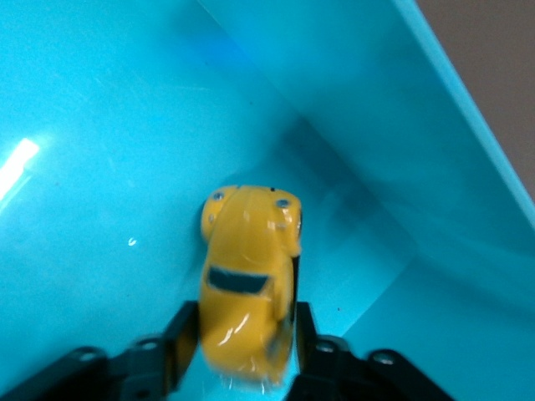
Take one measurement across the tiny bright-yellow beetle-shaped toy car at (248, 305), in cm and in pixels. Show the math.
True size ≈ 8.5 cm
Endpoints: (246, 379), (252, 186)
Size in pixels = √((252 - 246)² + (379 - 186)²) = 193 px
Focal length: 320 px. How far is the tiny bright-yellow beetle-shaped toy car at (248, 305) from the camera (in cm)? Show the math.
Depth = focal length · true size / size in pixels = 320 · 8.5 / 193 = 14.1 cm
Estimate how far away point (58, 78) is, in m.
0.146
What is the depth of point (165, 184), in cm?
17.2
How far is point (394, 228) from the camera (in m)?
0.223
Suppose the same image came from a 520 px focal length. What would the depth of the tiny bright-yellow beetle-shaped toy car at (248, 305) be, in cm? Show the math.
Depth = focal length · true size / size in pixels = 520 · 8.5 / 193 = 22.9 cm
